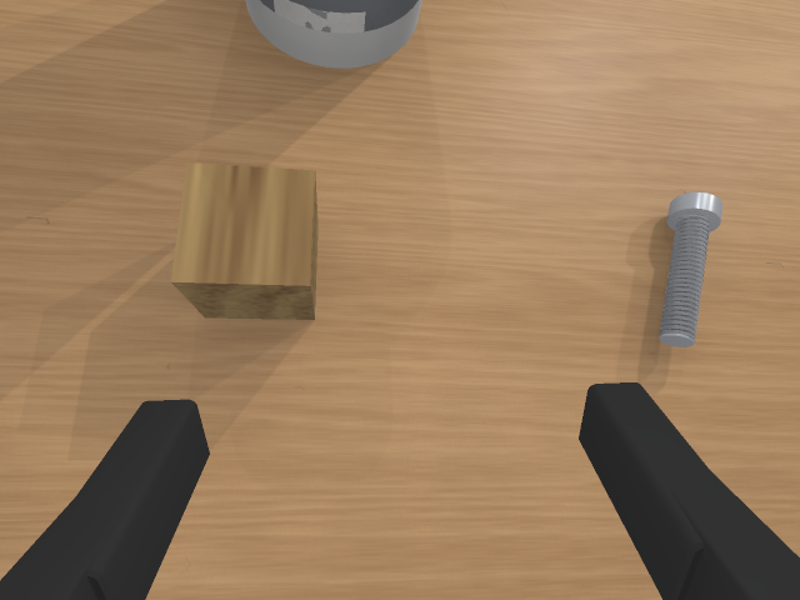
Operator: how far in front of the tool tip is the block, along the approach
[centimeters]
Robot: 3.7 cm.
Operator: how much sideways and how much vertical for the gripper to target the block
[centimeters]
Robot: Move 3.3 cm to the left and 2.3 cm up.
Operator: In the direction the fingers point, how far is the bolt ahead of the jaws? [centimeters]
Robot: Estimated 6.6 cm.
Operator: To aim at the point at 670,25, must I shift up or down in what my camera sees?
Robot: Up, in the image.
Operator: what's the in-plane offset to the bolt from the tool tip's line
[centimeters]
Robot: Move 9.4 cm to the right and 0.3 cm up to align with the bolt.
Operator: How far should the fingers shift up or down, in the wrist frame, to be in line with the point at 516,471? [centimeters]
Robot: Just 4.4 cm down.
